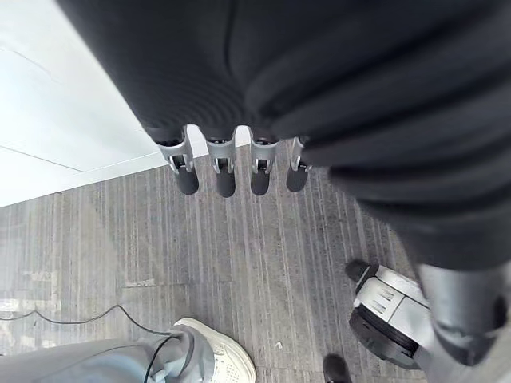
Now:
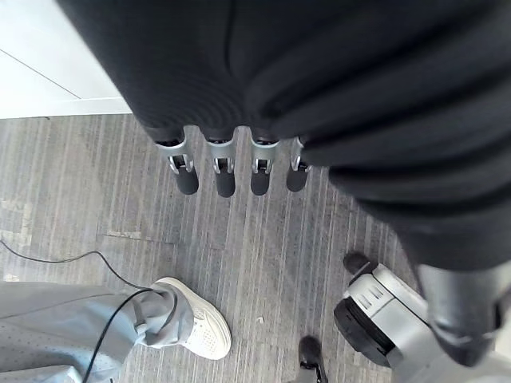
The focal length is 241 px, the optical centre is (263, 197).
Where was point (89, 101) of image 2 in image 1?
[91, 171]
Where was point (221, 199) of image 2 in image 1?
[220, 232]
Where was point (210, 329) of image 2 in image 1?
[232, 364]
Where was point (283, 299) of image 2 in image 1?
[296, 320]
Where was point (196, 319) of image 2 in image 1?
[216, 356]
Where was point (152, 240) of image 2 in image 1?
[165, 284]
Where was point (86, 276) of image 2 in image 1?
[113, 330]
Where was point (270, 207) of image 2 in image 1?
[265, 231]
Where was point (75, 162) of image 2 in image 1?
[88, 226]
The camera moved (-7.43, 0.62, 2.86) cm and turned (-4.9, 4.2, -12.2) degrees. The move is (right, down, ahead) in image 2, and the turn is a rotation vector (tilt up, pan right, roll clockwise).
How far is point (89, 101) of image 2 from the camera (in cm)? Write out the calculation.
In image 1: (91, 171)
Lens distortion: small
Corrected for the turn = (91, 171) rotated by (4.9, -4.2, 12.2) degrees = (72, 107)
Parallax in x = 72 - 89 = -17 px
Pixels from centre = 72 - 263 = -191 px
Depth = (focal length · move right - pixels from centre · move ahead) / parallax = (241 · (-7.43) - (-191) · 2.86) / (-17) = (-1790.63 - (-546.26)) / (-17) = -1244.37 / (-17) = 73.2 cm
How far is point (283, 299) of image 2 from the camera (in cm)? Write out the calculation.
In image 1: (296, 320)
Lens distortion: small
Corrected for the turn = (296, 320) rotated by (4.9, -4.2, 12.2) degrees = (254, 297)
Parallax in x = 254 - 283 = -29 px
Pixels from centre = 254 - 263 = -9 px
Depth = (focal length · move right - pixels from centre · move ahead) / parallax = (241 · (-7.43) - (-9) · 2.86) / (-29) = (-1790.63 - (-25.74)) / (-29) = -1764.89 / (-29) = 60.9 cm
